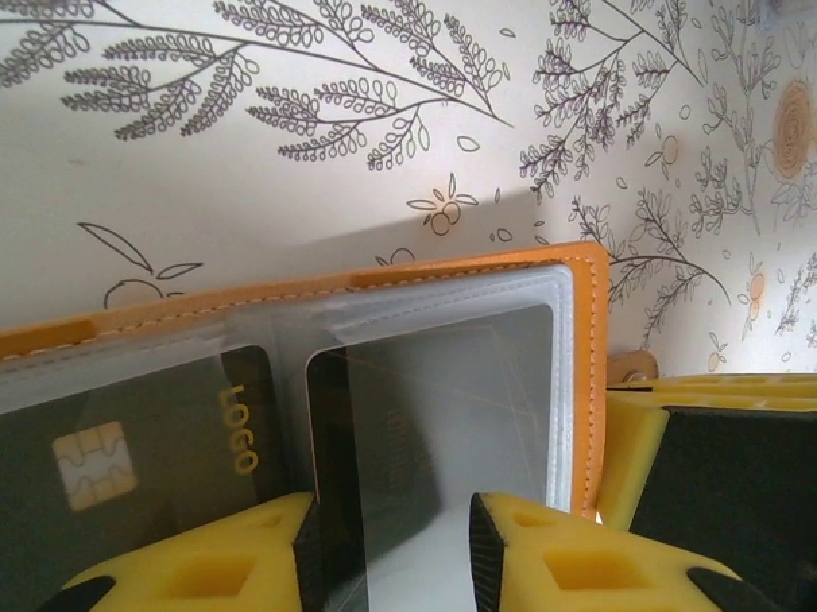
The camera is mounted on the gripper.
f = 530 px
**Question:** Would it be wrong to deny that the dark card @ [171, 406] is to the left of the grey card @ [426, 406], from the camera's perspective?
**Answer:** yes

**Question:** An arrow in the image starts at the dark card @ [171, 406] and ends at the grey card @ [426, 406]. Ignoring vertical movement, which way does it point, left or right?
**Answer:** right

